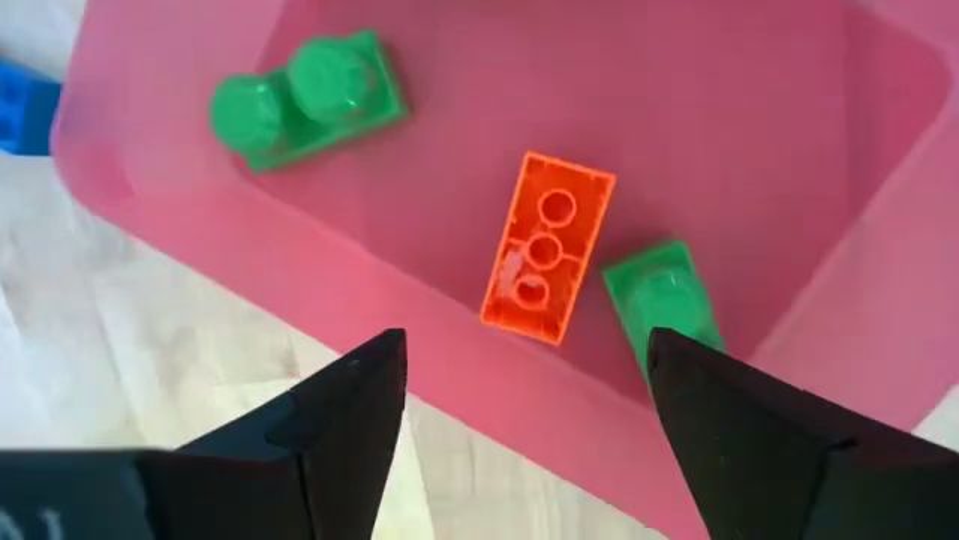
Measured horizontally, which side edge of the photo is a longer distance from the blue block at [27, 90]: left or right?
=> right
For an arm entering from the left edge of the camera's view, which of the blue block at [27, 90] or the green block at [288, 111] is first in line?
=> the blue block
